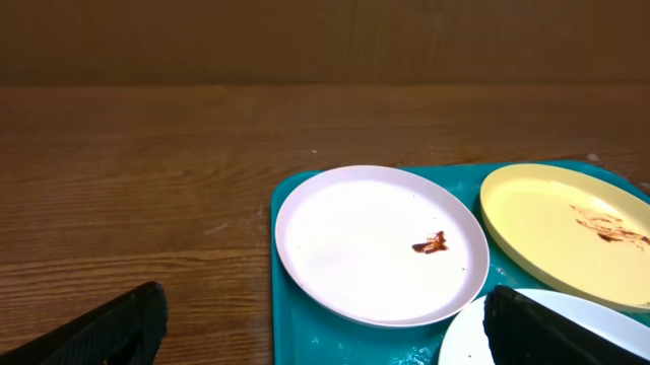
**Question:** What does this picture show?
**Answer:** Two dark gripper fingers reach into view over a brown wooden surface, where pale pink, yellow and white plates sit on a teal tray, the pink and yellow ones smeared with something brown.

**Question:** Of the two, the point seen at [376, 243] and the spot at pixel [233, 144], which is closest to the camera?
**Answer:** point seen at [376, 243]

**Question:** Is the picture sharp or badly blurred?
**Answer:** Fairly sharp

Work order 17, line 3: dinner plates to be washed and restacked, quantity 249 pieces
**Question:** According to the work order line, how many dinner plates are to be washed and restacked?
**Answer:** 249 pieces

